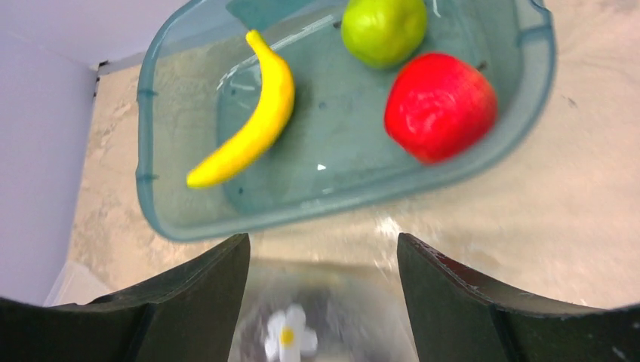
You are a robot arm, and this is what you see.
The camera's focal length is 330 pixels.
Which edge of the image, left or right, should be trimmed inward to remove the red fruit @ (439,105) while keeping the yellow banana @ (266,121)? right
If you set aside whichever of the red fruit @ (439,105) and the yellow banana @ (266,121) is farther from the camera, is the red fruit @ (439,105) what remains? yes
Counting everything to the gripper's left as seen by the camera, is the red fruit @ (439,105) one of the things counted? no
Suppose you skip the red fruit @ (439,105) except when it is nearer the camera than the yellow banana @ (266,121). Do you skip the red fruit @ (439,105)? no
